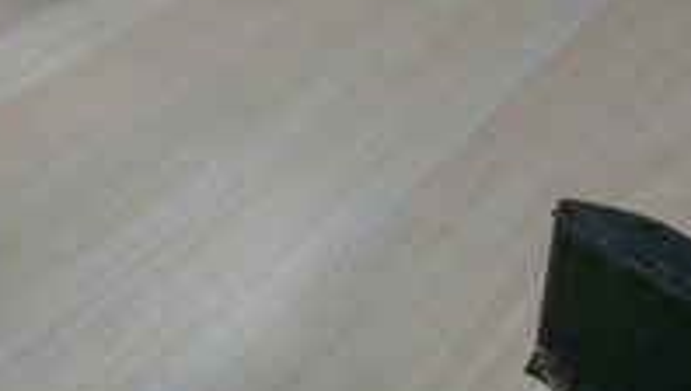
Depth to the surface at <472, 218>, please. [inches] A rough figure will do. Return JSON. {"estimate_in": 7}
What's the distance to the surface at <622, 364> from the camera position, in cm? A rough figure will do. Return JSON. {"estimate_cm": 9}
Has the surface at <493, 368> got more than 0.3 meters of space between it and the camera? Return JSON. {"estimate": false}
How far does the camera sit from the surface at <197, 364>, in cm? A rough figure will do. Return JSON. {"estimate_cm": 14}
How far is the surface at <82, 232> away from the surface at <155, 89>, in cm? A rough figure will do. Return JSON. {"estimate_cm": 4}
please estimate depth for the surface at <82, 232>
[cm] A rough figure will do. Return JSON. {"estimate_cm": 15}
